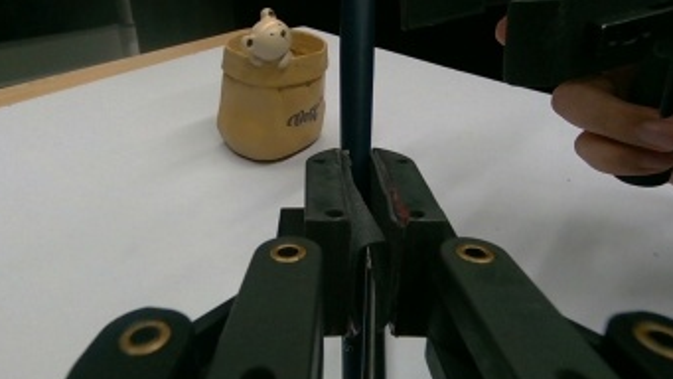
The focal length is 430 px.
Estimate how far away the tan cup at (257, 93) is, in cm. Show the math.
Actual size ≈ 7.3 cm
Edges: (222, 92), (323, 96)
Apparent size = √((323 - 222)² + (96 - 92)²) = 101 px
Distance = focal length · actual size / apparent size = 430 · 7.3 / 101 = 31.1 cm
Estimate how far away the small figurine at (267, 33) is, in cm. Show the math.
Actual size ≈ 3.4 cm
Edges: (267, 8), (267, 62)
Apparent size = 62 - 8 = 54 px
Distance = focal length · actual size / apparent size = 430 · 3.4 / 54 = 27.1 cm
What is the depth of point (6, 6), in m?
1.415
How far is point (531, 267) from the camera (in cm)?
24.4
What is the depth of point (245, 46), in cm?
26.3
